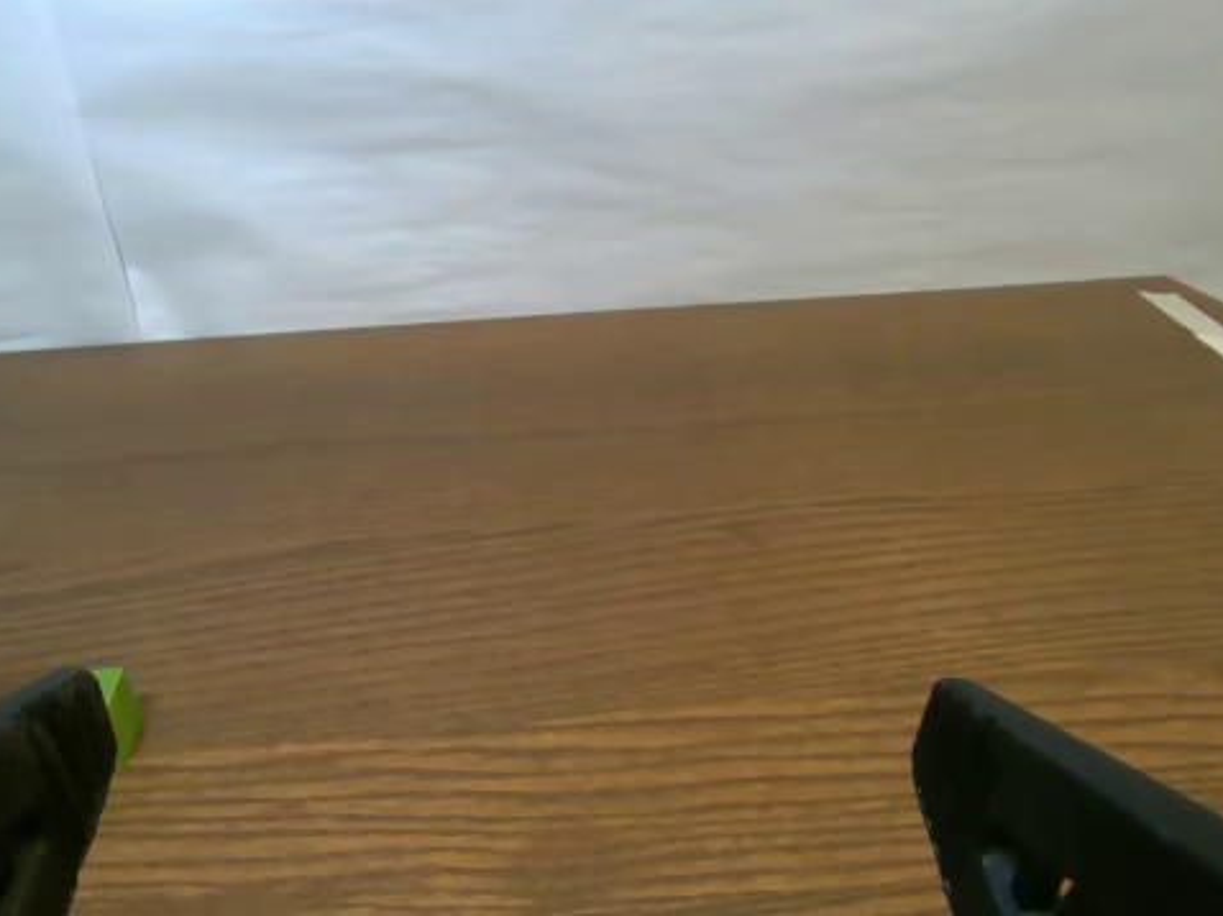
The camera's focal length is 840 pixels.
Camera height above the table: 10 inches.
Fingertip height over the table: 7 inches.
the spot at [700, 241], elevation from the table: 2 inches.
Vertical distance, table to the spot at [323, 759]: 0 inches.
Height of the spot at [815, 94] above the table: 6 inches.
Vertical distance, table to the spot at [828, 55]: 7 inches.
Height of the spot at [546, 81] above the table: 6 inches.
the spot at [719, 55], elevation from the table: 7 inches.
